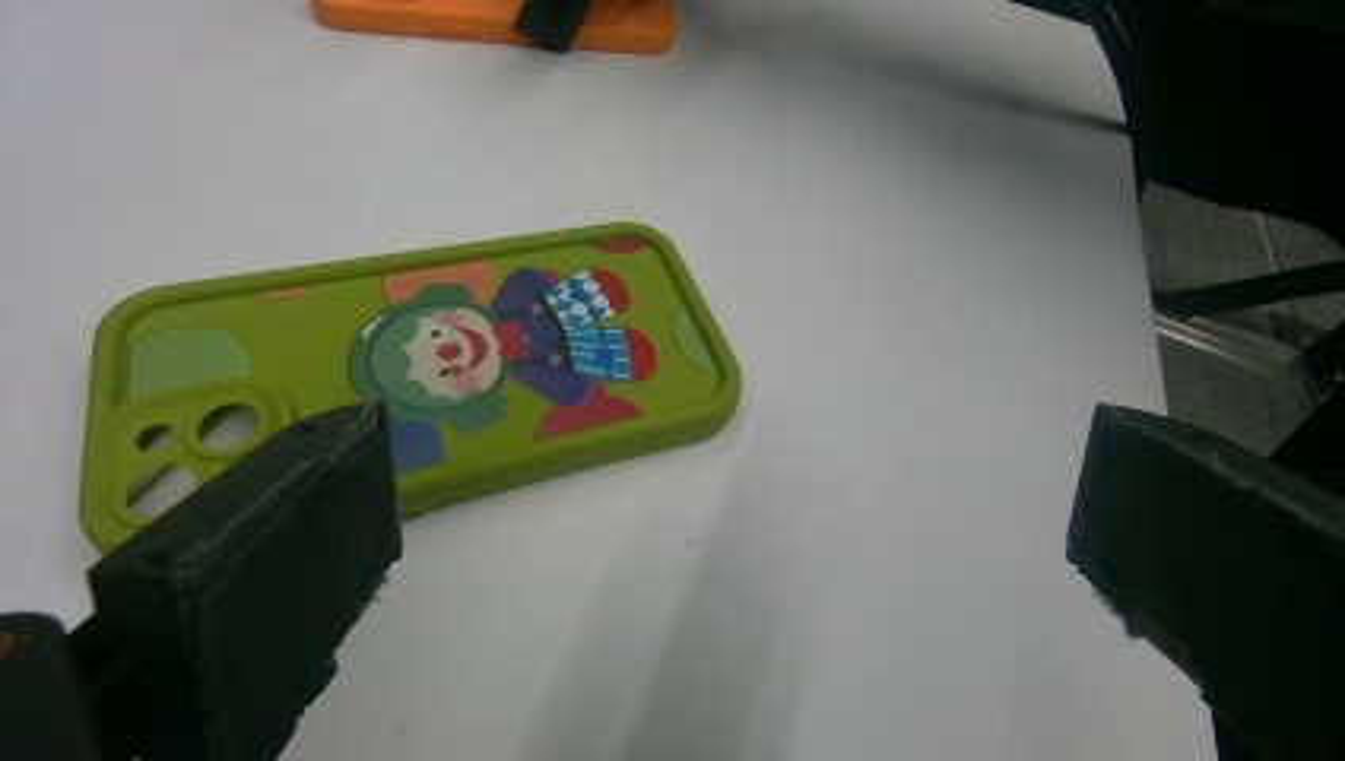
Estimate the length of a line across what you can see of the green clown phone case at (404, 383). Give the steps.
Real size ≈ 15.1 cm
Edge pixels: (88, 428), (725, 339)
Apparent size = √((725 - 88)² + (428 - 339)²) = 643 px
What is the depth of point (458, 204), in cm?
22.9
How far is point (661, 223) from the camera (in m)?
0.239
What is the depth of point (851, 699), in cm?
15.4
